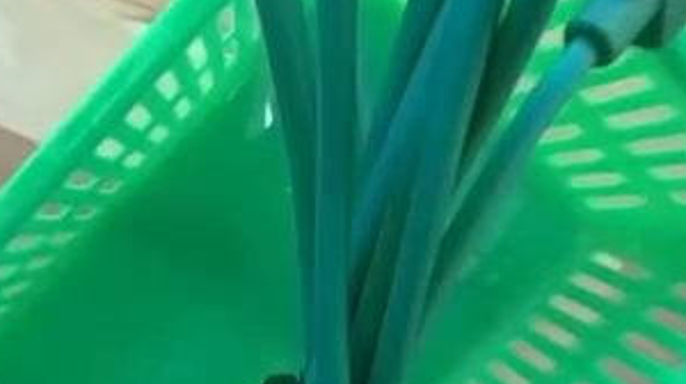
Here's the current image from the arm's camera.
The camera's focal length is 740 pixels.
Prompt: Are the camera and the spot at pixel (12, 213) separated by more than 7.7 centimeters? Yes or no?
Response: yes

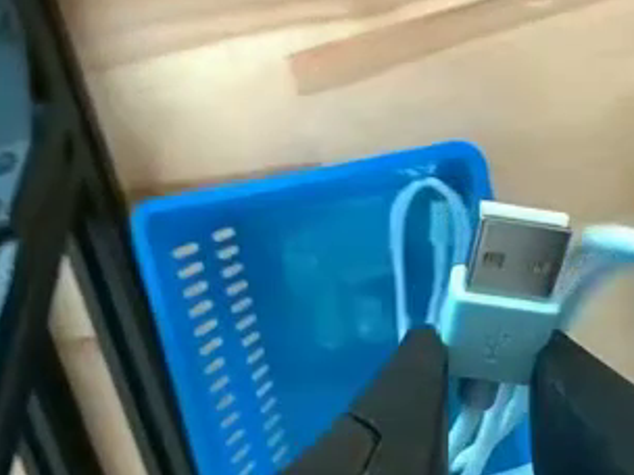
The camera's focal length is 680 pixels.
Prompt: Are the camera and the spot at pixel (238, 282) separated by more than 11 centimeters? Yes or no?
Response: yes

